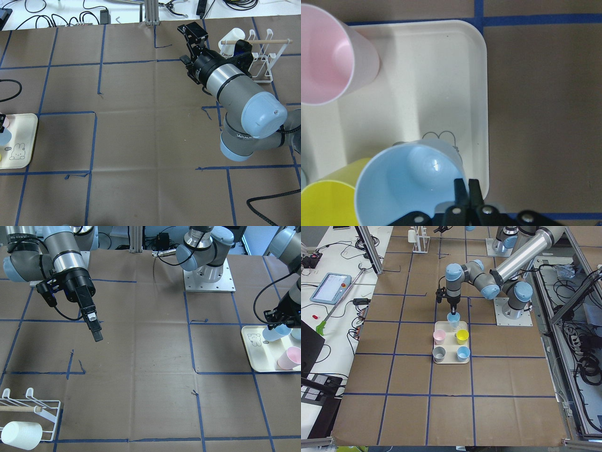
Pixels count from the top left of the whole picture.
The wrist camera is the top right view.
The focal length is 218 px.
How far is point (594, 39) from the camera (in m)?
0.238
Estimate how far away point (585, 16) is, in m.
0.234
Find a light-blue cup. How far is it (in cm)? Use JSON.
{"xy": [404, 188], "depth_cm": 19.7}
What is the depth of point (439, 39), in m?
0.243
